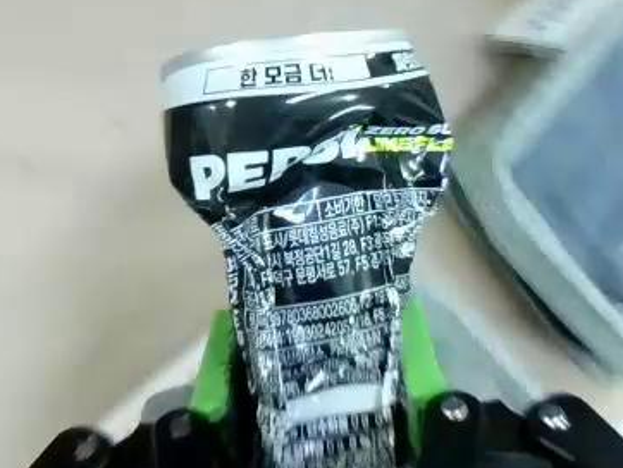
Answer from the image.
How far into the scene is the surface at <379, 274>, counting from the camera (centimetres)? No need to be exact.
Somewhere near 12 centimetres.

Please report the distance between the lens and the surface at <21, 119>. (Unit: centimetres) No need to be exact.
Estimated at 32 centimetres.

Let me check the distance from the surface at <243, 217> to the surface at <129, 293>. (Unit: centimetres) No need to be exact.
approx 24 centimetres

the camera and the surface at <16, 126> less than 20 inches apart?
yes

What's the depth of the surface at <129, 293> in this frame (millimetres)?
337 millimetres.

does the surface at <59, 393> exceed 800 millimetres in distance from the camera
no

